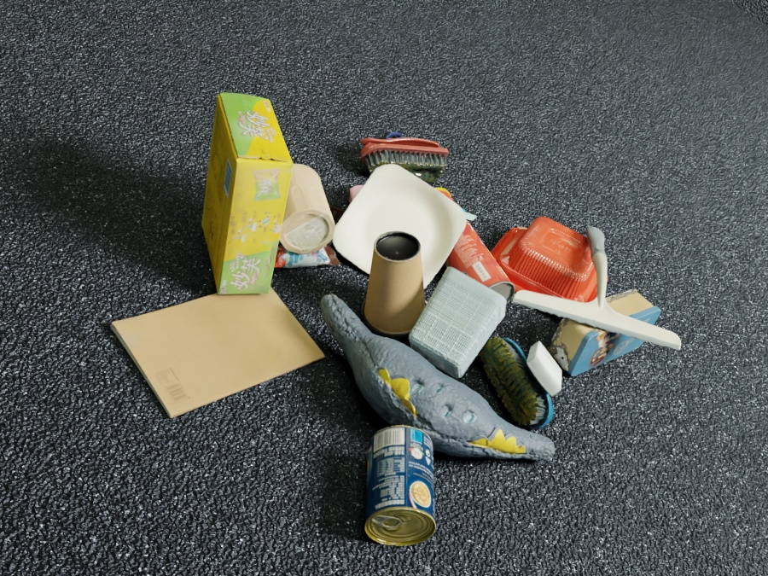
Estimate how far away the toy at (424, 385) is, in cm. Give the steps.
Edges: (320, 305), (552, 459)
Real size parallel to the image plane ≈ 34.1 cm
Size in the image = √((552 - 320)² + (459 - 305)²) = 278 px
Focal length ≈ 780 px
Depth = focal length × real size / size in the image = 780 × 34.1 / 278 = 95.7 cm
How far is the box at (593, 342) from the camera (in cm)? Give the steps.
Edges: (555, 358), (659, 308)
Real size parallel to the image plane ≈ 17.1 cm
Size in the image = √((659 - 555)² + (358 - 308)²) = 115 px
Depth = focal length × real size / size in the image = 780 × 17.1 / 115 = 116.0 cm
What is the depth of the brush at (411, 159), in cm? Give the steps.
Edges: (361, 148), (446, 166)
Real size parallel to the image plane ≈ 14.6 cm
Size in the image = √((446 - 361)² + (166 - 148)²) = 87 px
Depth = focal length × real size / size in the image = 780 × 14.6 / 87 = 130.9 cm
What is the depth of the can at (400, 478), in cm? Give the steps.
Edges: (400, 425), (400, 545)
Real size parallel to the image plane ≈ 13.3 cm
Size in the image = 545 - 425 = 120 px
Depth = focal length × real size / size in the image = 780 × 13.3 / 120 = 86.5 cm
